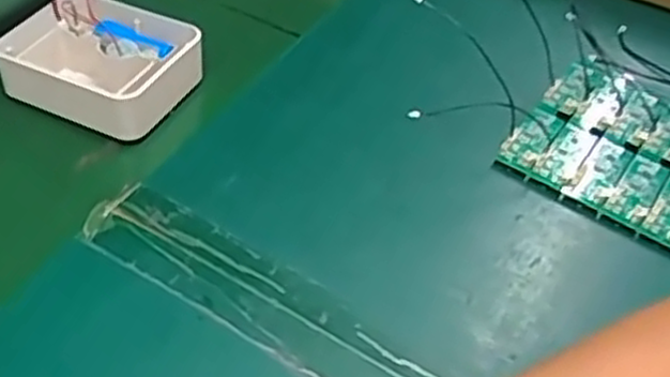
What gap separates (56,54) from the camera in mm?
586

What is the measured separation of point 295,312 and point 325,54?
226mm

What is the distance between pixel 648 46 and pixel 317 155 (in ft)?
0.968

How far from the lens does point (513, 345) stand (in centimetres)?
46.6

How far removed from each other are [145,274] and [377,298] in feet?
0.432

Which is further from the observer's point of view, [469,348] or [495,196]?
[495,196]

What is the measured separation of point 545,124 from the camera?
1.892ft

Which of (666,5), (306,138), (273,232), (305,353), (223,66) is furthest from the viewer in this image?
(666,5)

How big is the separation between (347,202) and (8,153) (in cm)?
22.9

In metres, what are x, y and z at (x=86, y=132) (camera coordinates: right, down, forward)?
(-0.173, -0.039, 0.552)

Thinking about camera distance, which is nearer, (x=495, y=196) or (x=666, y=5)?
(x=495, y=196)

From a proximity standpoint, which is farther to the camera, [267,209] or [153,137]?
[153,137]

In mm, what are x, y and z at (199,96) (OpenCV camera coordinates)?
(-102, -68, 602)

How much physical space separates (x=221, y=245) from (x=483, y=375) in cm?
16.1

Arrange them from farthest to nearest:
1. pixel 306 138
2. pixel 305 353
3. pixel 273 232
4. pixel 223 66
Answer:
1. pixel 223 66
2. pixel 306 138
3. pixel 273 232
4. pixel 305 353

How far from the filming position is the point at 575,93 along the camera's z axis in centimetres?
60.7

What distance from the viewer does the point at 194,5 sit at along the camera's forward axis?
0.675 metres

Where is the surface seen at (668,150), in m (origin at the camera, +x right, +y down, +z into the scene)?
(0.221, -0.027, 0.573)

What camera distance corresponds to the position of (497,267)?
502 millimetres

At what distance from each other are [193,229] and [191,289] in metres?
0.044

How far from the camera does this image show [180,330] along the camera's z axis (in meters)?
0.440

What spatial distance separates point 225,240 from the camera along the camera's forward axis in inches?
19.20

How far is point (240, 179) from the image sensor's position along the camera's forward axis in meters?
0.518
